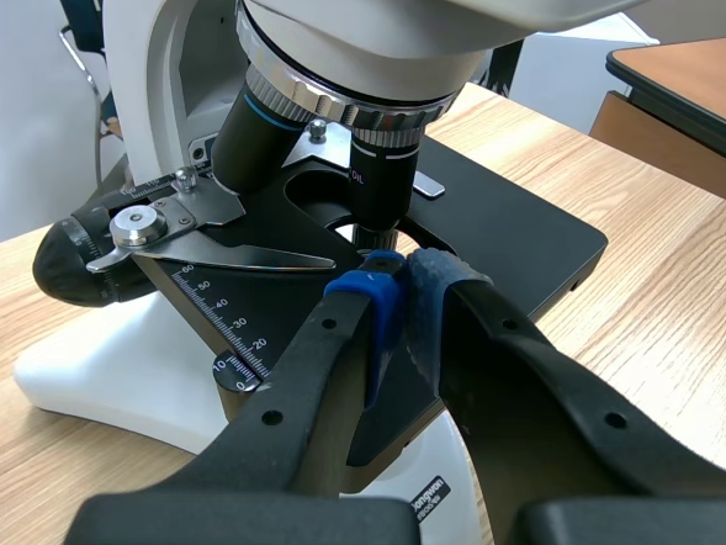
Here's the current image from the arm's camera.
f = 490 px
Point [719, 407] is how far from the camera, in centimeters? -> 35 centimeters, roughly.
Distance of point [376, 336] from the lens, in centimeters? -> That's 11 centimeters.
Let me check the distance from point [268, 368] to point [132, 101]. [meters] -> Roughly 0.13 meters.
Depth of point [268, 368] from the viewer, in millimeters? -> 133 millimeters or so.
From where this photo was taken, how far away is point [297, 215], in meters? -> It's roughly 0.18 meters from the lens.
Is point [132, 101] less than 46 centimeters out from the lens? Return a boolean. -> true
